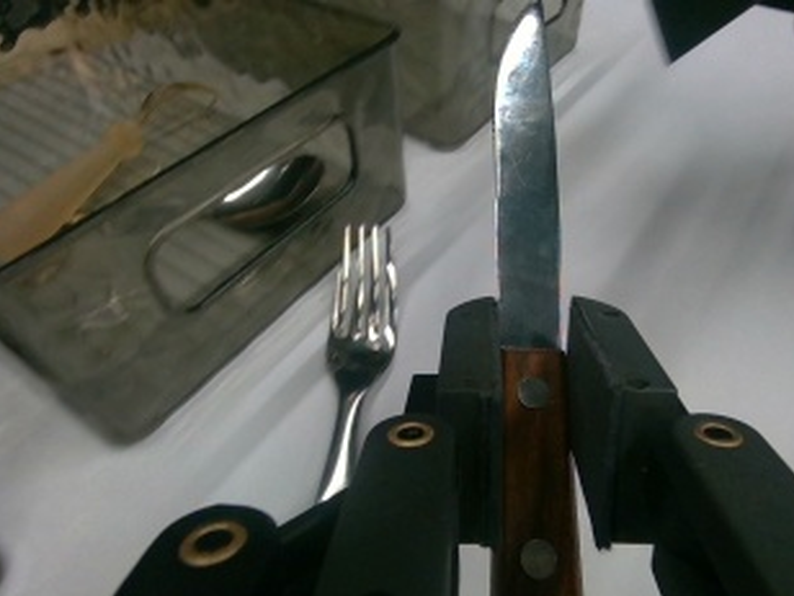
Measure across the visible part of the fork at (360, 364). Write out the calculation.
Actual span ≈ 2.0 cm
Endpoints: (329, 362), (386, 366)
Span in the image = √((386 − 329)² + (366 − 362)²) = 57 px
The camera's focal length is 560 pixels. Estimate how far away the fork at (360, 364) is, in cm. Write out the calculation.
Depth = focal length × actual span / span in the image = 560 × 2.0 / 57 = 19.6 cm
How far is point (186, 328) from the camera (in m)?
0.170
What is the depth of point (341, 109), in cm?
18.7
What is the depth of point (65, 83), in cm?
30.7
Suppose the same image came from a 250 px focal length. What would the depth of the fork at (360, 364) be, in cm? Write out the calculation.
Depth = focal length × actual span / span in the image = 250 × 2.0 / 57 = 8.8 cm
